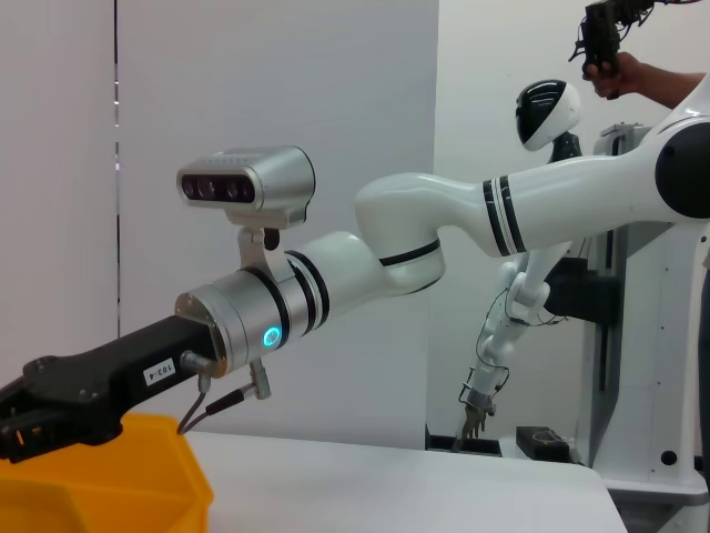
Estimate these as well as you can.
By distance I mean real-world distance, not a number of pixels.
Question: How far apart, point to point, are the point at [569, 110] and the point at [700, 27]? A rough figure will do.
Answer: 3 ft.

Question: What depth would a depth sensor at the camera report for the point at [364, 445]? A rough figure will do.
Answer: 3 ft.

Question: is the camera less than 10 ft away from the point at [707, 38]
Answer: Yes.

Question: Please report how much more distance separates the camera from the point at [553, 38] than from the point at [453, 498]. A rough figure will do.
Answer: 6 ft.

